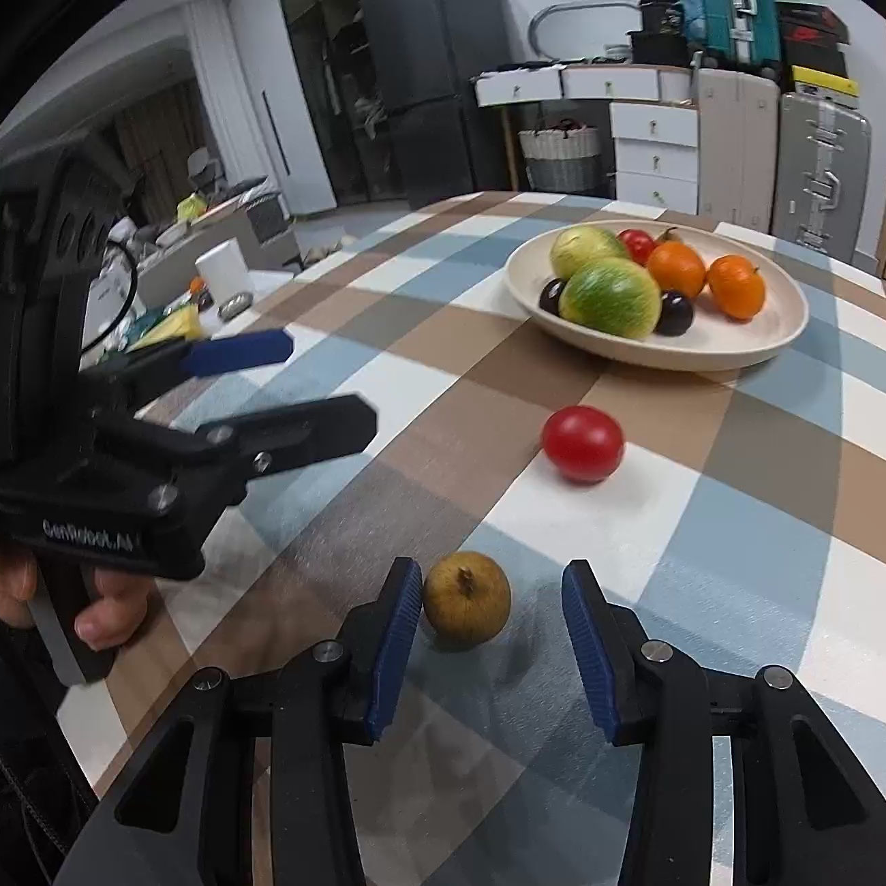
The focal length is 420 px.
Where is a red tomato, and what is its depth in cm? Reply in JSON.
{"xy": [581, 438], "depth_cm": 14.5}
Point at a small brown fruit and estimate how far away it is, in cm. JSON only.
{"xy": [467, 591], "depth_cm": 12.0}
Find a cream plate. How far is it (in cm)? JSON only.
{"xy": [524, 272], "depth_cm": 26.1}
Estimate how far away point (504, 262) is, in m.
0.318
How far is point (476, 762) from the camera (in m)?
0.105
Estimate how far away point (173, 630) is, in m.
0.144
